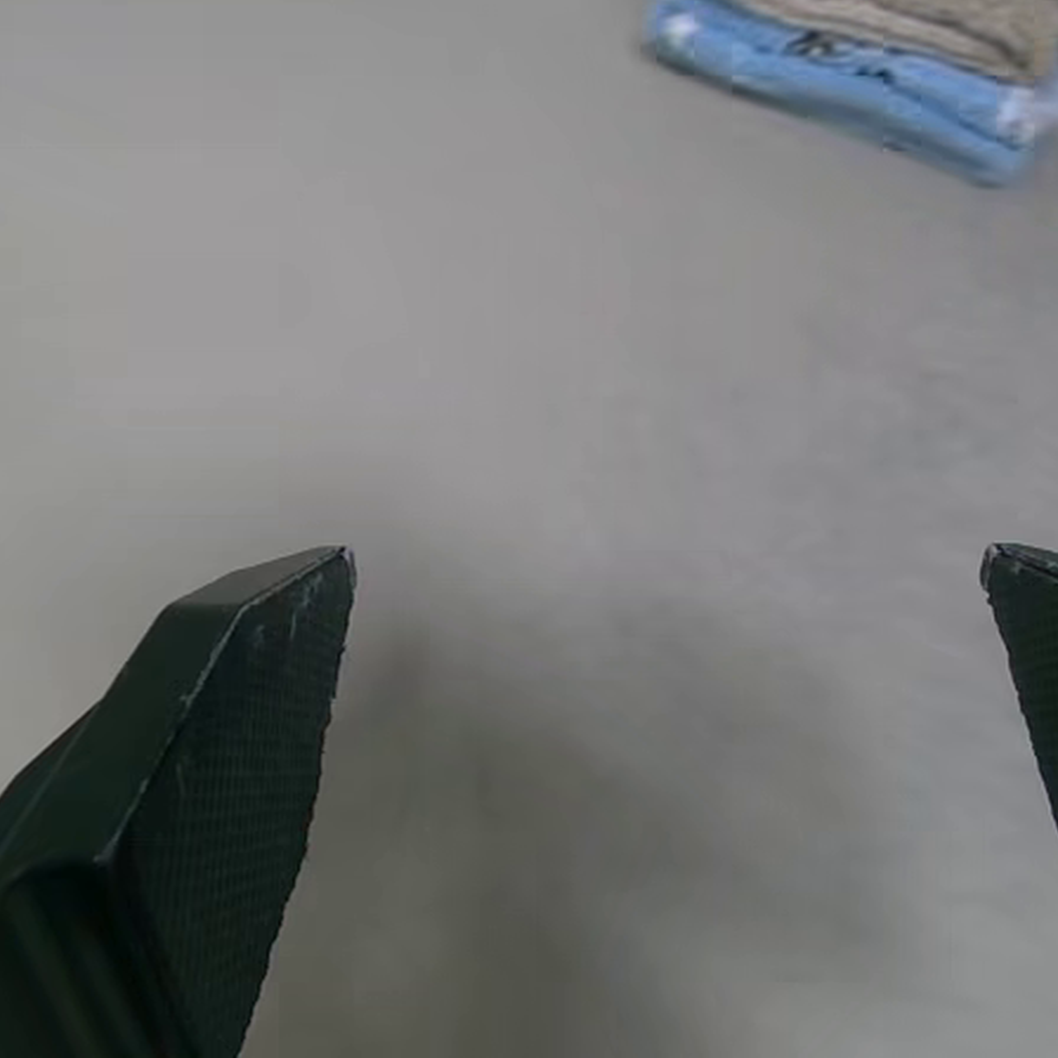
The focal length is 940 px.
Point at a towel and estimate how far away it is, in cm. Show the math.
Pixel: (976, 126)
Endpoints: (650, 45), (1050, 127)
Size in pixels = √((1050 − 650)² + (127 − 45)²) = 408 px
Actual size ≈ 15.9 cm
Distance = focal length × actual size / size in pixels = 940 × 15.9 / 408 = 36.6 cm
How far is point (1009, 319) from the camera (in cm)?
27.5
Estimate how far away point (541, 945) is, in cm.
13.2
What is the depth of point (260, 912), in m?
0.08
